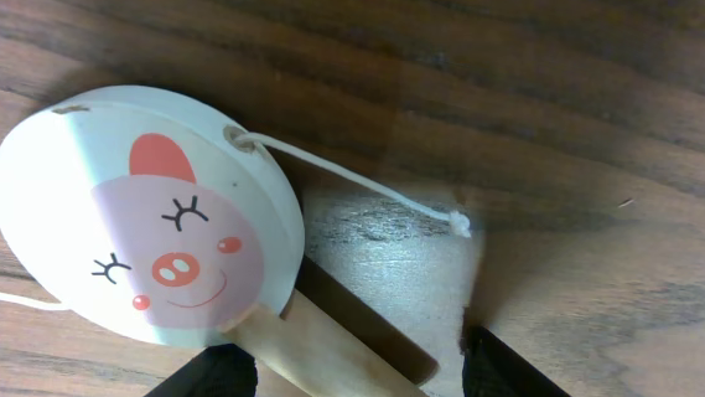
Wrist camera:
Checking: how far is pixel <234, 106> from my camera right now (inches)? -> 2.5 in.
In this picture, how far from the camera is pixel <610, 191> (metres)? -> 0.073 m.
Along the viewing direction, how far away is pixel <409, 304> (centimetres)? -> 8.9 cm.
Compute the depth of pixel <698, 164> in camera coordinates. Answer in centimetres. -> 7.0 cm.
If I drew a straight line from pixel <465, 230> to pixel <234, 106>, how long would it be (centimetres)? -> 4.7 cm.
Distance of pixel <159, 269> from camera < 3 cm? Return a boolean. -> False
